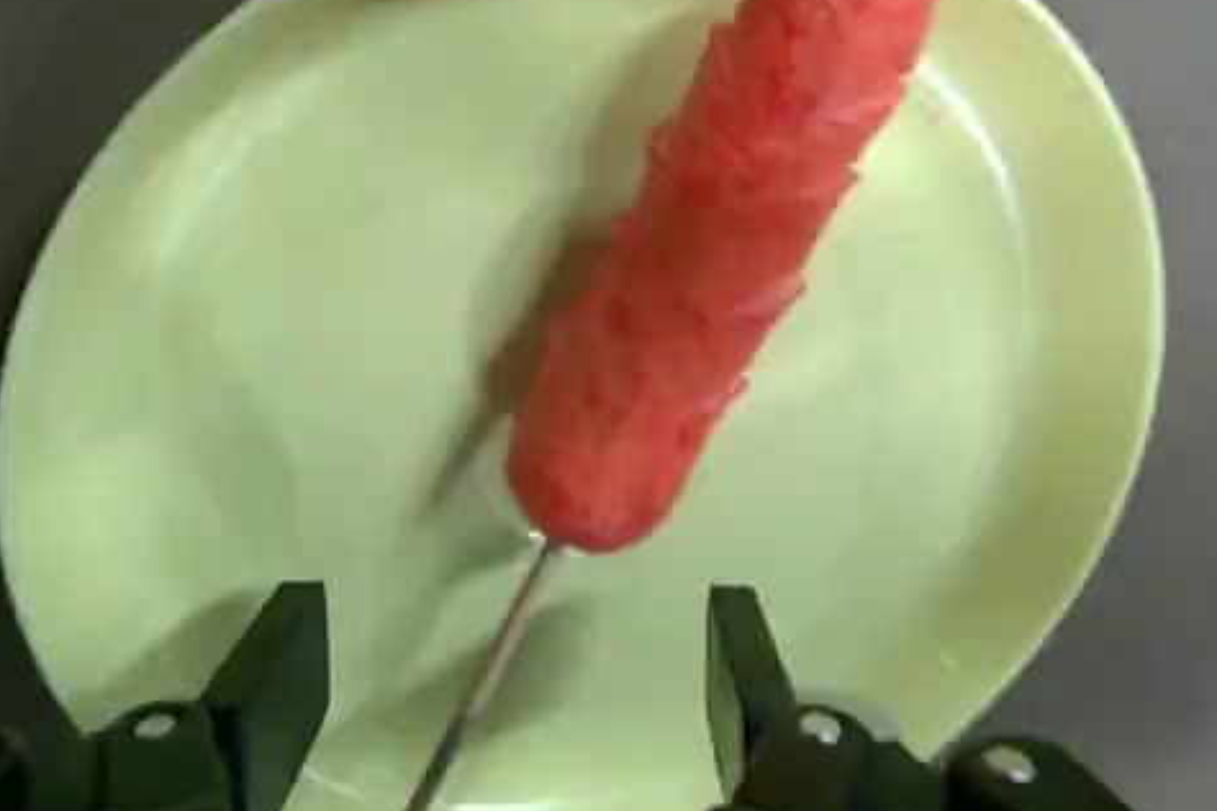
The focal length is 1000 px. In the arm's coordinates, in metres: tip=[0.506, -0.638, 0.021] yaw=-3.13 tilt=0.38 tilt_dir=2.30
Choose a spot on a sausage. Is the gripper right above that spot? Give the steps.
Sausage: at (740, 224)
Going straight down, the gripper lands at: (517, 612)
Gap right in the image ≈ 0.027 m
Gap up in the image ≈ 0.069 m
Image right, in the arm's axes = (cos(yaw), sin(yaw)) = (cos(-3.13), sin(-3.13)) = (-1.000, -0.012)
Image up, in the arm's axes = (-sin(yaw), cos(yaw)) = (0.012, -1.000)
Move = gap right × image right + gap up × image up = 0.027 × (-1.000, -0.012) + 0.069 × (0.012, -1.000) = (-0.026, -0.069) m
New position = tip + move = (0.506, -0.638) + (-0.026, -0.069) = (0.480, -0.707) m
Distance to move = √((-0.026)² + (-0.069)²) = 0.074 m
Lined up (within 0.02 m)? 0.074 ≥ 0.02, so no
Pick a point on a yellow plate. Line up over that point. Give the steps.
Yellow plate: at (263, 391)
Going straight down, the gripper lands at: (517, 612)
Gap right in the image ≈ -0.035 m
Gap up in the image ≈ 0.039 m
Image right, in the arm's axes = (cos(yaw), sin(yaw)) = (cos(-3.13), sin(-3.13)) = (-1.000, -0.012)
Image up, in the arm's axes = (-sin(yaw), cos(yaw)) = (0.012, -1.000)
Move = gap right × image right + gap up × image up = -0.035 × (-1.000, -0.012) + 0.039 × (0.012, -1.000) = (0.035, -0.039) m
New position = tip + move = (0.506, -0.638) + (0.035, -0.039) = (0.541, -0.677) m
Distance to move = √(0.035² + (-0.039)²) = 0.052 m
Lined up already (within 0.02 m)? 0.052 ≥ 0.02, so no
